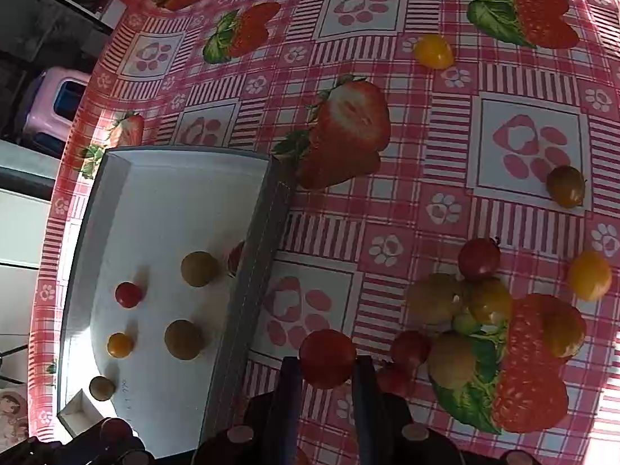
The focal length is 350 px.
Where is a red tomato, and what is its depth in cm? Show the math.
Location: (328, 352)
Edges: (299, 358), (355, 358)
Size in the image = 355 − 299 = 56 px
Actual size ≈ 2.0 cm
Depth = focal length × actual size ÷ size in the image = 350 × 2.0 ÷ 56 = 12.5 cm
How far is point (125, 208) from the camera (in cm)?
28.8
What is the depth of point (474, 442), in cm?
16.0
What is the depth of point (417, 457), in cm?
7.3
